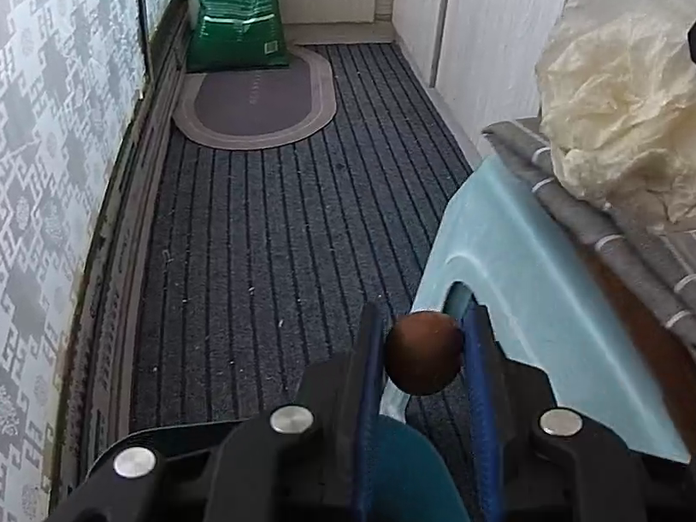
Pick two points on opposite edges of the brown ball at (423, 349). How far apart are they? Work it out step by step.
True size ≈ 2.0 cm
Edge pixels: (421, 396), (426, 311)
Size in pixels = √((426 − 421)² + (396 − 311)²) = 85 px
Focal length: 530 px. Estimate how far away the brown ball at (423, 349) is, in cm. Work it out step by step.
Distance = focal length × true size ÷ size in pixels = 530 × 2.0 ÷ 85 = 12.5 cm
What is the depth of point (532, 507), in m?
0.067
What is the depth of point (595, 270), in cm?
20.8
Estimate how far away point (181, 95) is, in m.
1.145
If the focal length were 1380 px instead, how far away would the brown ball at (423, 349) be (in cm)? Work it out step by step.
Distance = focal length × true size ÷ size in pixels = 1380 × 2.0 ÷ 85 = 32.5 cm
